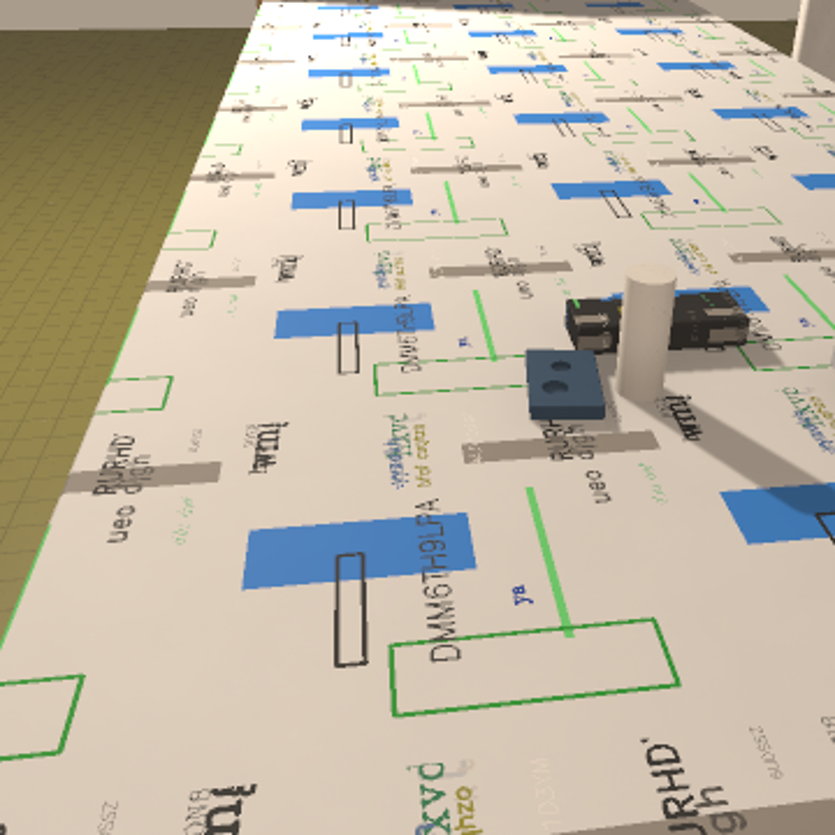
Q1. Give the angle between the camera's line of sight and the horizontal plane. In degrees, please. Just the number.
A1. 33

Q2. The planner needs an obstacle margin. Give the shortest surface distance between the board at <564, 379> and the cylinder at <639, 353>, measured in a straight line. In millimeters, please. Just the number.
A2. 9

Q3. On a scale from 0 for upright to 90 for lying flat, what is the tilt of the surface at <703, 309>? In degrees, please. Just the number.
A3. 89

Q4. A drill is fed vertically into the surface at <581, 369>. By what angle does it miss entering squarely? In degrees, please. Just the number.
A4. 1

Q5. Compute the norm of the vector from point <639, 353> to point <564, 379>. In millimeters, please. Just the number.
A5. 44

